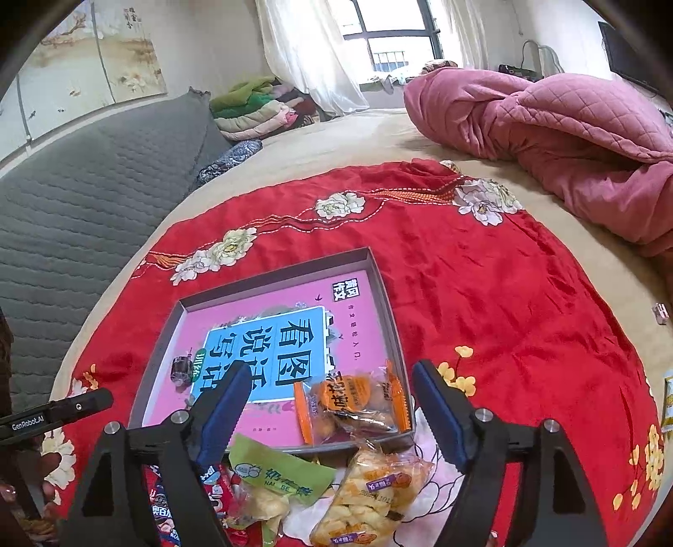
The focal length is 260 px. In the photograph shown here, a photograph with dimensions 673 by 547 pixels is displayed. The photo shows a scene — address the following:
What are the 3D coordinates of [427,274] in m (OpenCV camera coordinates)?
(0.106, -0.022, 0.279)

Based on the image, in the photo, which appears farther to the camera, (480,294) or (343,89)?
(343,89)

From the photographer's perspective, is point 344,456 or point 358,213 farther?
point 358,213

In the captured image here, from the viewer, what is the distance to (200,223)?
0.596m

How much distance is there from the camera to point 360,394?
181mm

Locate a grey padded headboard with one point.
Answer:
(84,189)

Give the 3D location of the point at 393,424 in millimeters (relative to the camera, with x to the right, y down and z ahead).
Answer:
(42, 90, 159)

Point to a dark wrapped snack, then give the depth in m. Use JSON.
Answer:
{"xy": [181, 368], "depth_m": 0.255}

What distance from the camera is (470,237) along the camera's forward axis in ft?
1.048

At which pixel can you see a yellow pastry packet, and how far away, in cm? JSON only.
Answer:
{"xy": [370, 492], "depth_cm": 12.0}

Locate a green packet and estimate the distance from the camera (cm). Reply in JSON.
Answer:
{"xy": [282, 471], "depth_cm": 14.7}

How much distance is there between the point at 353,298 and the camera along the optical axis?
0.968 ft

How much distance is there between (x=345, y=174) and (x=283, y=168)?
0.335 m

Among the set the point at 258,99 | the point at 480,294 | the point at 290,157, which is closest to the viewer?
the point at 480,294

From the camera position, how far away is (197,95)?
1199 millimetres

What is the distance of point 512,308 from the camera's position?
22.5cm

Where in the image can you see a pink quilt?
(567, 122)

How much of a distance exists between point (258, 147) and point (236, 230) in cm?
101.2

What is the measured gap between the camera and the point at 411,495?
115 mm

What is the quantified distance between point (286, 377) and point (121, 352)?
30.9cm

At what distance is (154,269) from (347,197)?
468 millimetres

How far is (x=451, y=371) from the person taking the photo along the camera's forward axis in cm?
20.0

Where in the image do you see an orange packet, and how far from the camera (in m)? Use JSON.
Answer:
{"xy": [353, 399], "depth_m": 0.178}
